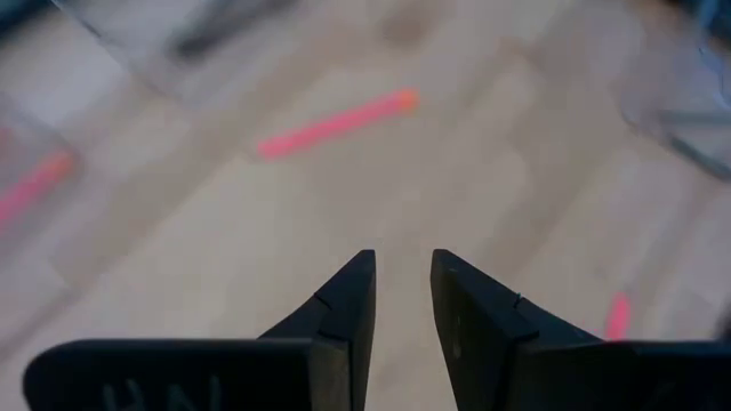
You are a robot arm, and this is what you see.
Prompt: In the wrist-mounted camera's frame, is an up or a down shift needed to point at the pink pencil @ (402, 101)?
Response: Up.

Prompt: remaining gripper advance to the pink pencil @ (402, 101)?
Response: 310 millimetres.

